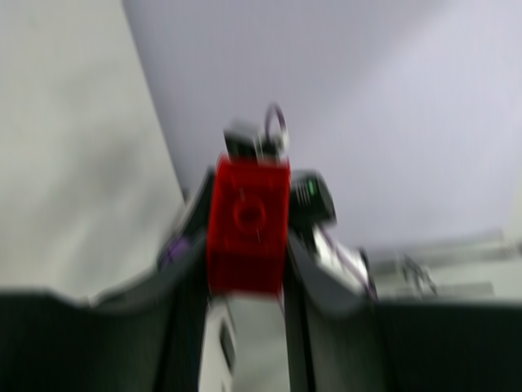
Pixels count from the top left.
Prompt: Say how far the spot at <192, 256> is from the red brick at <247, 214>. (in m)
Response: around 0.032 metres

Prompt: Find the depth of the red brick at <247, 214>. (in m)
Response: around 0.131 metres

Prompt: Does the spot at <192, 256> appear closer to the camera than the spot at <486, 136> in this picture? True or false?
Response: true

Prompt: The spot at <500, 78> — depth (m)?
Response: around 0.691 metres

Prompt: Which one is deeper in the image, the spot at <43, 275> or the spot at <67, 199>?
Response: the spot at <67, 199>

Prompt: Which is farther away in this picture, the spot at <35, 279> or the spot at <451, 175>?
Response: the spot at <451, 175>

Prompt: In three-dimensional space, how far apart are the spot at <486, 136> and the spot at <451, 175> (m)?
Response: around 0.118 metres

